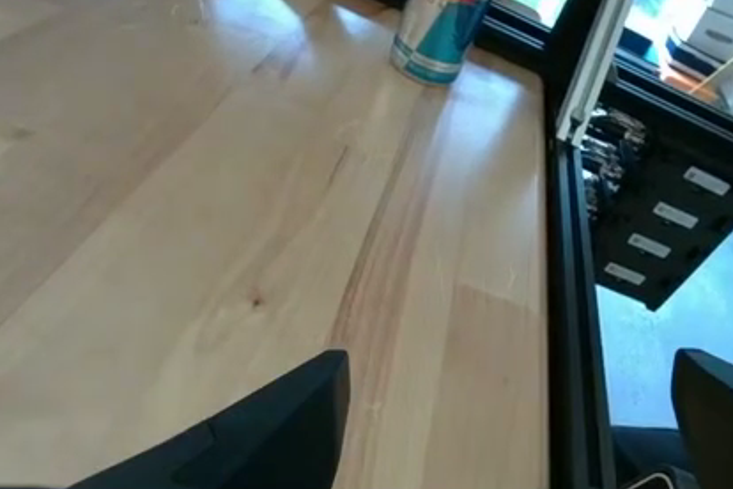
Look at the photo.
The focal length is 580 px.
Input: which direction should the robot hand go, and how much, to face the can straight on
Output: 0.3 in to the left / 3.7 in up
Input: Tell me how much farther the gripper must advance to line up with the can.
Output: About 11.9 in
